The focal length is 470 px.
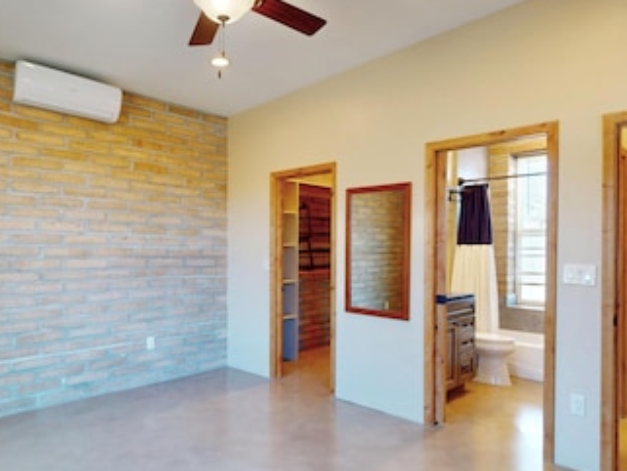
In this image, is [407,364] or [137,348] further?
[137,348]

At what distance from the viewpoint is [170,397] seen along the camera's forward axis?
402cm

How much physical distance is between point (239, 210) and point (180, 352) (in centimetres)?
163

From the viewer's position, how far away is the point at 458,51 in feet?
11.3

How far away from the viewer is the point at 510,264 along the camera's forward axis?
5.73 metres

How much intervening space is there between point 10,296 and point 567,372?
13.0 feet

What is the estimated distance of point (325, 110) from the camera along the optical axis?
428 cm

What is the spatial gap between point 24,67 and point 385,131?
283 centimetres

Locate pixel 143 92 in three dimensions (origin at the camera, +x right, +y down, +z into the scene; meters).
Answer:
(-1.63, -1.34, 4.35)

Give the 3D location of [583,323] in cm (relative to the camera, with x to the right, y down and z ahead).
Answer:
(153, 51, 287)

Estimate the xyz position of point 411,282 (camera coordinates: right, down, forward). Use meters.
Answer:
(0.72, 0.36, 3.67)

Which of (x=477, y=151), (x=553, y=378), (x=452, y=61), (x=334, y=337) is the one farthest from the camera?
(x=477, y=151)

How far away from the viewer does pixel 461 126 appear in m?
3.43

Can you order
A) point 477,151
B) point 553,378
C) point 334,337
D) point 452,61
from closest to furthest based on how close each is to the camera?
1. point 553,378
2. point 452,61
3. point 334,337
4. point 477,151

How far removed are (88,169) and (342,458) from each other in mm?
3136

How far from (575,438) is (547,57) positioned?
2278mm

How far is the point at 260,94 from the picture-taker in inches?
180

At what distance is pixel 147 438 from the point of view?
3.11 meters

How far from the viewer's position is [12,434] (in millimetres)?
3080

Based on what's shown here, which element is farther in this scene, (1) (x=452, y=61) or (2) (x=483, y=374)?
(2) (x=483, y=374)

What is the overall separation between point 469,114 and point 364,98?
938 mm

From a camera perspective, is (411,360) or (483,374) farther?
(483,374)

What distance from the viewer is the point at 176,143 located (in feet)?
15.5
